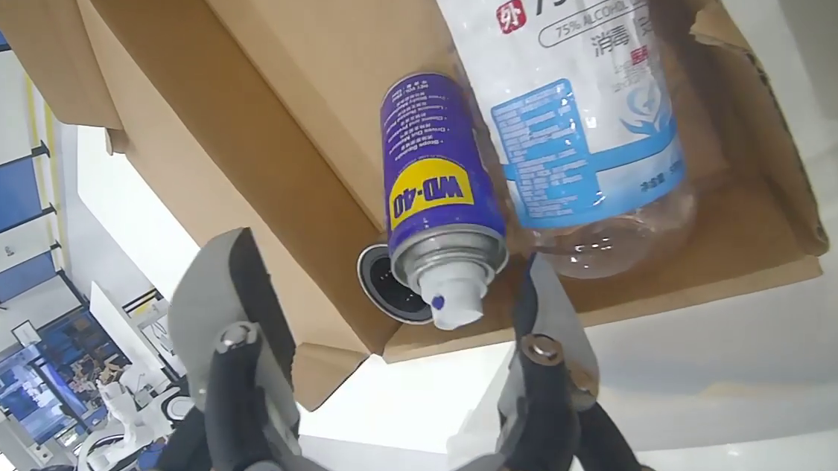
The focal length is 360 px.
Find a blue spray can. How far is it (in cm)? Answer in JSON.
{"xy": [444, 217], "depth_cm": 12.6}
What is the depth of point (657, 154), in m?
0.10
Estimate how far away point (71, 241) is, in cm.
440.6
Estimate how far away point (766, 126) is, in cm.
9.3
